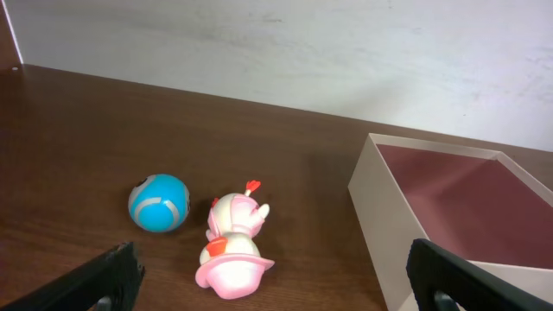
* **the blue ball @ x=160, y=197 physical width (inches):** 2
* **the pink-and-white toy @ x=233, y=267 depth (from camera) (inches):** 9
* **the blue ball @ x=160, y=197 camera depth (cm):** 26
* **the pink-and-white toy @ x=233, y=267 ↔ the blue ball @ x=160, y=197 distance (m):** 0.10
